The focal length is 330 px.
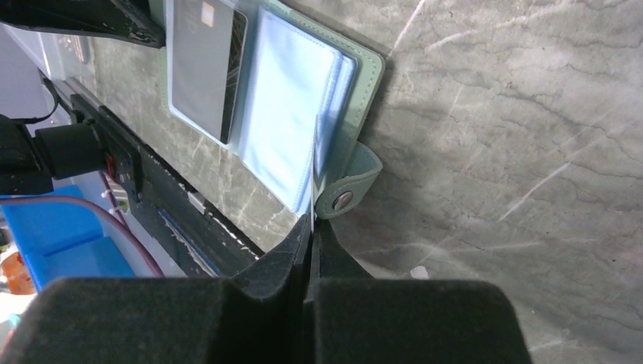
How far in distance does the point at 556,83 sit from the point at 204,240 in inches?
11.94

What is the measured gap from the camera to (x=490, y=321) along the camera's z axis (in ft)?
0.10

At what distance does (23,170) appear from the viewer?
34.4cm

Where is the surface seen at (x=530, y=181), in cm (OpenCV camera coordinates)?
(7.2, 0.0, 11.5)

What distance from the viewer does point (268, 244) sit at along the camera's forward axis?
244mm

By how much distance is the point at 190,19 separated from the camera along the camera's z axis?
7.37 inches

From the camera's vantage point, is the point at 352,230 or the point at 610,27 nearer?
the point at 610,27

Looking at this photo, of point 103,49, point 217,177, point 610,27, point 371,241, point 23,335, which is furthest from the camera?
point 103,49

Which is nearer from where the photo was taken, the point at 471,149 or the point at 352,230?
the point at 471,149

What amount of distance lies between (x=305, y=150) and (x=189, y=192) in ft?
0.62

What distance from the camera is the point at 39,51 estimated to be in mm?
358

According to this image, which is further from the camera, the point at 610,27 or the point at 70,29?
the point at 70,29

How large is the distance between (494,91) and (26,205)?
2.431 ft

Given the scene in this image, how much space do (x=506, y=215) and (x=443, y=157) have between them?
0.106 feet

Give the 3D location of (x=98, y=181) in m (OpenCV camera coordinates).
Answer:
(-0.359, 0.002, 0.512)

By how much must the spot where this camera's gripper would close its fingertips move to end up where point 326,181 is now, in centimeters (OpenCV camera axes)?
(0.5, -1.8, 1.9)

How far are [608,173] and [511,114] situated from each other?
0.03 metres

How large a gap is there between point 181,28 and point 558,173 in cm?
20.5

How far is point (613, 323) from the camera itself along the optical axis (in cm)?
11.1

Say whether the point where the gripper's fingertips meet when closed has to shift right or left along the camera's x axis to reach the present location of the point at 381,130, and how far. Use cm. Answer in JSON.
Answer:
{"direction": "right", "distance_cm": 3.0}

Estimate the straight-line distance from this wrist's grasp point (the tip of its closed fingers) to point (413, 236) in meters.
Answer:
0.05

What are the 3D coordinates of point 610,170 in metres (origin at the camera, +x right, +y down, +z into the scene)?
(0.087, -0.003, 0.100)

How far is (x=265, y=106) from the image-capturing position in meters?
0.18

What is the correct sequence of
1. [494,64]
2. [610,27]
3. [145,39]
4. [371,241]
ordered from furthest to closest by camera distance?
[145,39], [371,241], [494,64], [610,27]

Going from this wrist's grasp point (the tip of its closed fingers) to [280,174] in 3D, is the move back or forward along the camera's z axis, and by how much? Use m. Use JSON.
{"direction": "forward", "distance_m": 0.039}

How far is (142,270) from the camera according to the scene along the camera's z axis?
51.6 centimetres

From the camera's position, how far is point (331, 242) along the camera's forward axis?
0.11 m
